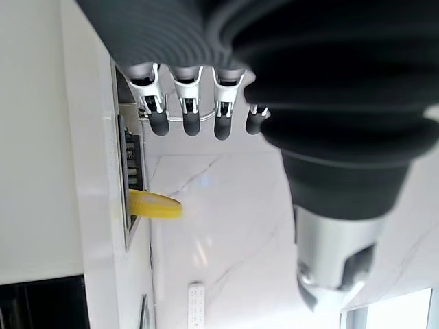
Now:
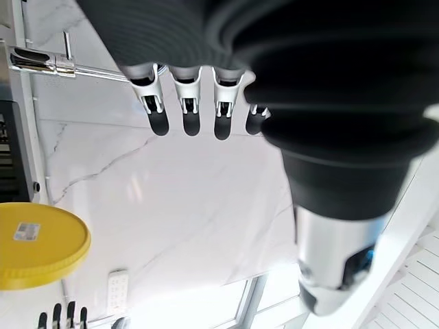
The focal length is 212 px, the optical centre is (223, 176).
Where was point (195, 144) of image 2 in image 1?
[247, 163]
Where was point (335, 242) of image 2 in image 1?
on the gripper
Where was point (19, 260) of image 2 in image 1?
[148, 203]
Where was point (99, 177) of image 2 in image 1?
[180, 194]
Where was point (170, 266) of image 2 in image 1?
[241, 285]
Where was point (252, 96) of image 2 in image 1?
on the gripper
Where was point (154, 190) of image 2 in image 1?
[220, 204]
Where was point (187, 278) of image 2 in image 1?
[259, 302]
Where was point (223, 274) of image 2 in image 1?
[298, 302]
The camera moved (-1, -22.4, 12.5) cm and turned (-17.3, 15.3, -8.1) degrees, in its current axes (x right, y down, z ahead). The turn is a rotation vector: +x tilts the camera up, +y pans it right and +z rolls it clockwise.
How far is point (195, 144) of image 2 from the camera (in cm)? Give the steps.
In image 1: (247, 163)
Lens distortion: small
With the camera's turn undone = (247, 163) rotated by (17.3, -15.3, 8.1) degrees = (196, 95)
Shift in y = 95 - 144 = -49 px
Pixels from centre = 95 - 176 = -81 px
Depth = (focal length × move down - pixels from centre × move ahead) / shift = (212 × (-22.4) - (-81) × 12.5) / (-49) = (-4748.8 - (-1012.5)) / (-49) = -3736.3 / (-49) = 76.3 cm
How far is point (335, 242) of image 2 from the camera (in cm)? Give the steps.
In image 1: it moves with the camera, so can't triangulate
Estimated depth ≈ 6.3 cm
